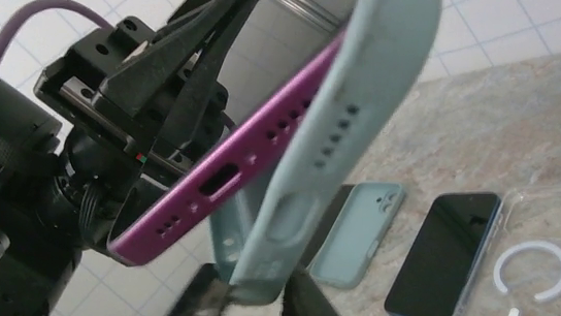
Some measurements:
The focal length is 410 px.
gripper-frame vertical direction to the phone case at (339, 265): down
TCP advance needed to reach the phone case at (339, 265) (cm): 28.9
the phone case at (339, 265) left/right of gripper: right
